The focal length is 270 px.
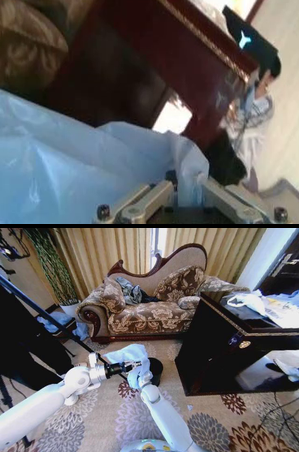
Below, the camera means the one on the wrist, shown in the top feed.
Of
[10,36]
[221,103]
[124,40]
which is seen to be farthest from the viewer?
[10,36]

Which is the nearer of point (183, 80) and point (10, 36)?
point (183, 80)

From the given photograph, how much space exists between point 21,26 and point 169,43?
612mm

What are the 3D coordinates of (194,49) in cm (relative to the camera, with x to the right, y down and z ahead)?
(12.1, -12.4, 69.0)

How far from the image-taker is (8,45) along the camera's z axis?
3.141 feet

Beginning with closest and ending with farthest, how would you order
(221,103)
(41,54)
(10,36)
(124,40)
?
1. (221,103)
2. (124,40)
3. (10,36)
4. (41,54)

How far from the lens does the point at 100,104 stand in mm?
787

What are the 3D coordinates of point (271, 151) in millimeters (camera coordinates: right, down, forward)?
(1213, 293, 2551)

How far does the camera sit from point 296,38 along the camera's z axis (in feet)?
8.217

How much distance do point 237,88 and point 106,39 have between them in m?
0.383

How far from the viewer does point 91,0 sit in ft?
4.458

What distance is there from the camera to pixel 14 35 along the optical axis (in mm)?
971

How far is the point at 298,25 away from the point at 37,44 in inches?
96.20

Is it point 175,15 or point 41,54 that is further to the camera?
point 41,54

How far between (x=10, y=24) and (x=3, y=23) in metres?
0.034

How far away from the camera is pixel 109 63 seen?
0.778 meters

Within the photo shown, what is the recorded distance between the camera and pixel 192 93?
2.258 feet

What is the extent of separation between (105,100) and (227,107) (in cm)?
34.8

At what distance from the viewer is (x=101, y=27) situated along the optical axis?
0.770 meters

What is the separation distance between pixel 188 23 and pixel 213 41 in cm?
7.9

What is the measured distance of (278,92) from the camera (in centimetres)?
253.5

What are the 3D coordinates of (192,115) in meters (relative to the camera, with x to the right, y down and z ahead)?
(0.113, 0.007, 0.686)

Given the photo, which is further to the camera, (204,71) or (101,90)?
(101,90)
